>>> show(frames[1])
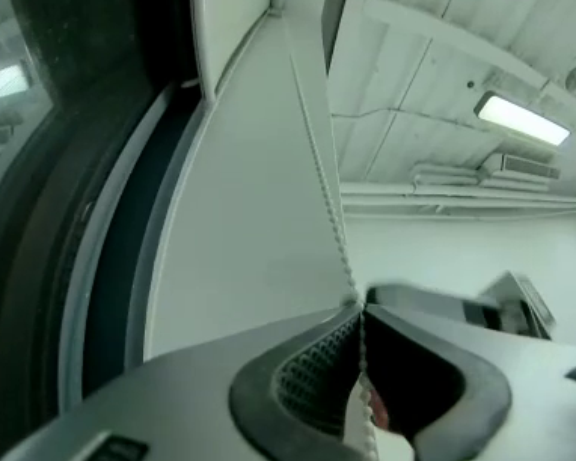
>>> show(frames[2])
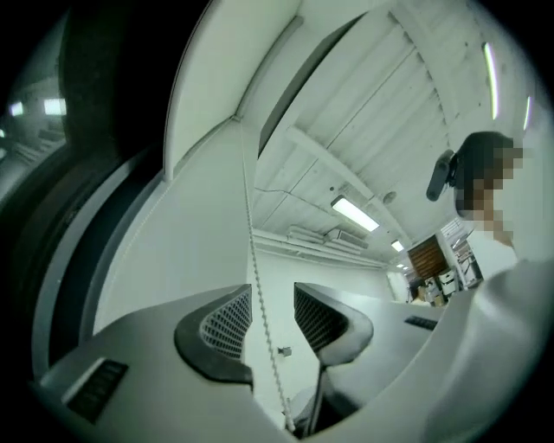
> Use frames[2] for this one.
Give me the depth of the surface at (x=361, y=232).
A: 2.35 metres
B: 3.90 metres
A
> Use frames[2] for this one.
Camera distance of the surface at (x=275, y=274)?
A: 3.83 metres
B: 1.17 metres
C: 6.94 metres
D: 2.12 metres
D
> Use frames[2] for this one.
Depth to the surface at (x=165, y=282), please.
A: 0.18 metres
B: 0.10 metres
A
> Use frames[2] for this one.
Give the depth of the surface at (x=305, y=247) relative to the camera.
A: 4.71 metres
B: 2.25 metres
B
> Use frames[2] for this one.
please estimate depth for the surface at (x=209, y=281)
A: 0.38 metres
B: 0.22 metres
B
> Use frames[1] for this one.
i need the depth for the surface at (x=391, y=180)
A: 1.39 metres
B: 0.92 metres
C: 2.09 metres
C
